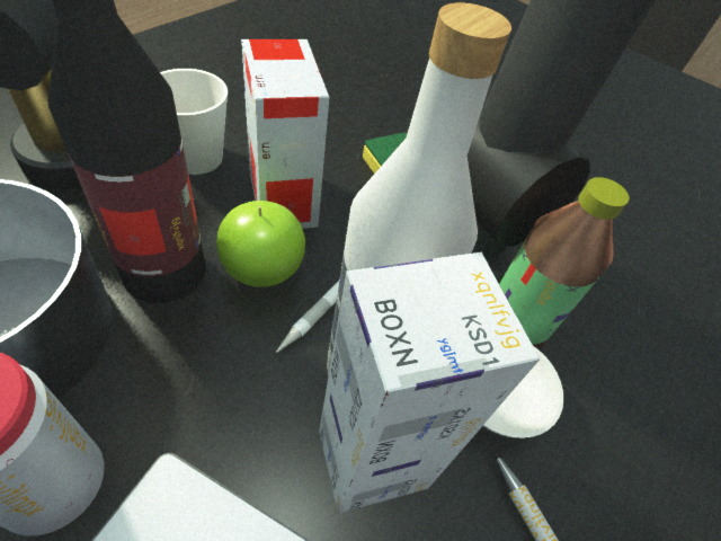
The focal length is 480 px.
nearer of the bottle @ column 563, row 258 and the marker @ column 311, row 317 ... The bottle
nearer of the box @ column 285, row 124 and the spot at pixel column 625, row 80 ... The box @ column 285, row 124
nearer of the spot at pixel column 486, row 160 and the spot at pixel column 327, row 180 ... The spot at pixel column 486, row 160
